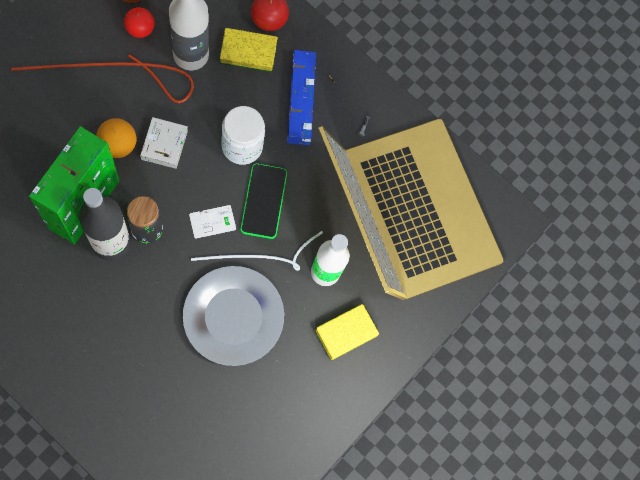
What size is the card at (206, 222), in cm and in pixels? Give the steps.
Actual size ≈ 8.5 cm
Edges: (192, 225), (233, 217)
Size in the image = √((233 − 192)² + (225 − 217)²) = 42 px
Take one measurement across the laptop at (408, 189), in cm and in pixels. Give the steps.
Actual size ≈ 33.6 cm
Edges: (387, 136), (447, 283)
Size in the image = √((447 − 387)² + (283 − 136)²) = 159 px
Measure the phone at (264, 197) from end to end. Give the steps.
Actual size ≈ 14.9 cm
Edges: (257, 235), (270, 166)
Size in the image = √((270 − 257)² + (235 − 166)²) = 70 px
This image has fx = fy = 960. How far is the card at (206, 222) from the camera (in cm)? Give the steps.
Distance = focal length × actual size ÷ size in the image = 960 × 8.5 ÷ 42 = 194.3 cm
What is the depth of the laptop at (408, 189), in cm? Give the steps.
Distance = focal length × actual size ÷ size in the image = 960 × 33.6 ÷ 159 = 202.9 cm
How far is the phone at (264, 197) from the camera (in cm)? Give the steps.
Distance = focal length × actual size ÷ size in the image = 960 × 14.9 ÷ 70 = 204.3 cm
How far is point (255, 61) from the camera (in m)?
2.022
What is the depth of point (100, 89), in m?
1.999
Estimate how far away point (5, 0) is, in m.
2.895
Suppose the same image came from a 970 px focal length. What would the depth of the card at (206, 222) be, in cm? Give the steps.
Distance = focal length × actual size ÷ size in the image = 970 × 8.5 ÷ 42 = 196.3 cm
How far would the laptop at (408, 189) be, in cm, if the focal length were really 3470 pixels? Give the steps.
Distance = focal length × actual size ÷ size in the image = 3470 × 33.6 ÷ 159 = 733.3 cm
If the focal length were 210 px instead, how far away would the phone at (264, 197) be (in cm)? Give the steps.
Distance = focal length × actual size ÷ size in the image = 210 × 14.9 ÷ 70 = 44.7 cm
